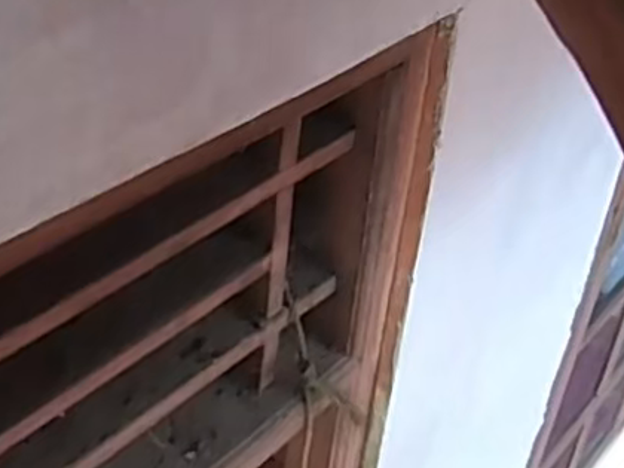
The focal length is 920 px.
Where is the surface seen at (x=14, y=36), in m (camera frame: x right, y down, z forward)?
(-0.108, -0.073, 0.336)

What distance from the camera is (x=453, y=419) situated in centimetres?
266.5

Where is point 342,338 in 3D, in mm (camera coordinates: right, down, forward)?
(26, 81, 766)

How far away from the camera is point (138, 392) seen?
0.64 metres

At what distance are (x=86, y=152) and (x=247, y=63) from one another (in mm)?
91

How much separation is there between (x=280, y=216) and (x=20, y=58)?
306 millimetres

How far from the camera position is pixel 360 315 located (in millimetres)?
756

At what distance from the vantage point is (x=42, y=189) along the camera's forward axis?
390mm

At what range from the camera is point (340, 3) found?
0.48m

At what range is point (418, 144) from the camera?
0.66m

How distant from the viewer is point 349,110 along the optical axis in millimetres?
630

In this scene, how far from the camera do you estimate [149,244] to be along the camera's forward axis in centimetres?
53.6

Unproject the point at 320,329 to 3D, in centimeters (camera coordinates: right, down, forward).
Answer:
(0.8, 7.4, 76.9)

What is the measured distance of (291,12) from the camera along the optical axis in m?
0.45

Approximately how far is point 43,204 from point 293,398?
1.263 feet
